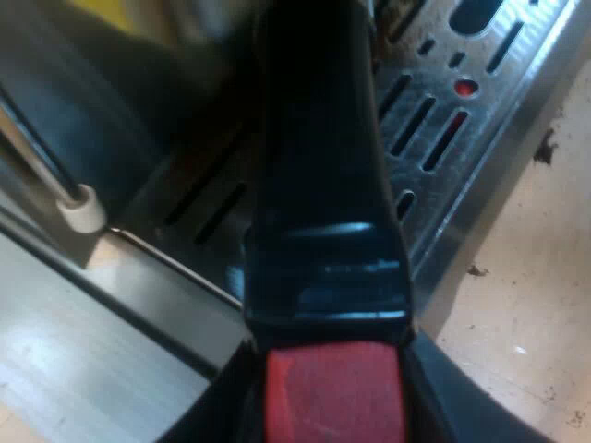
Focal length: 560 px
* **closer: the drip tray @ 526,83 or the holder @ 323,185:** holder
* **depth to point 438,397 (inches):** 3.3
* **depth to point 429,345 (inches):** 4.0
